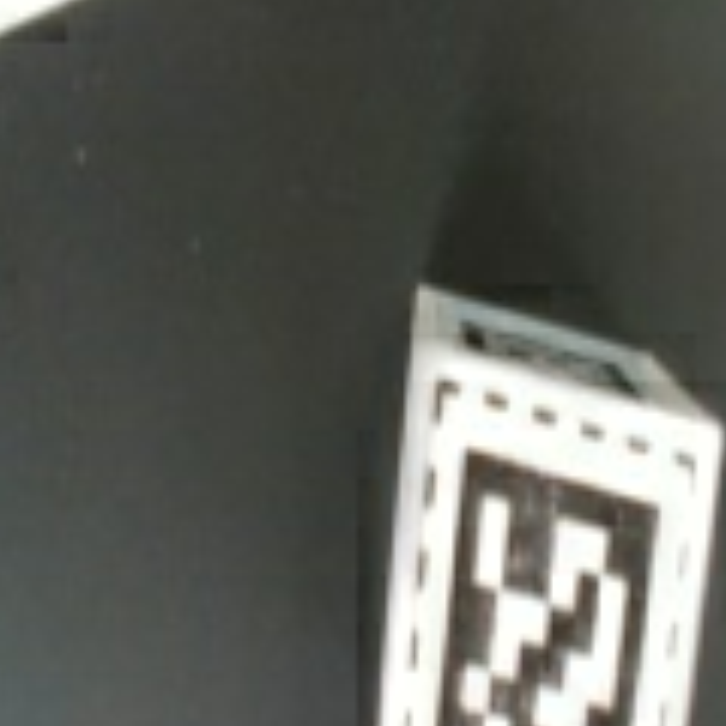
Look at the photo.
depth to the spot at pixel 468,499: 9.4 cm
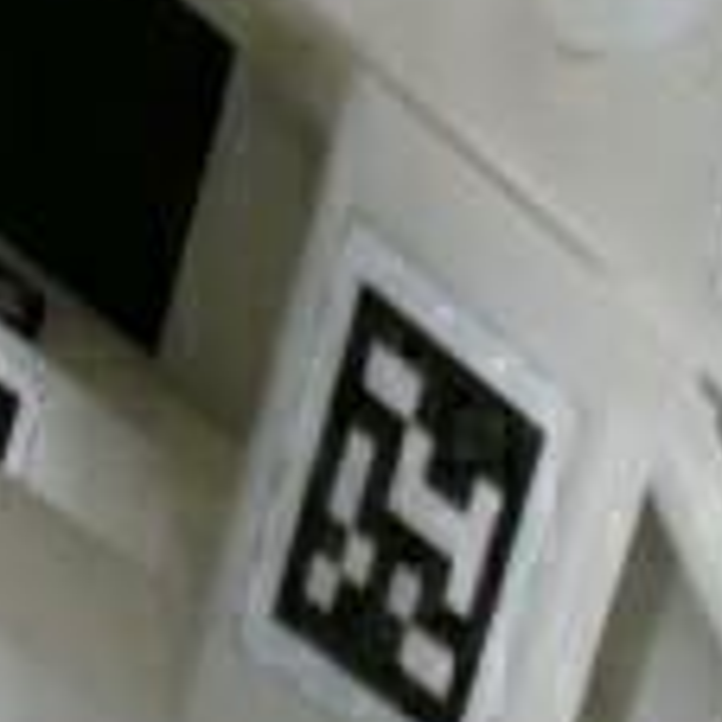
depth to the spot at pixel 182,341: 18.8 cm
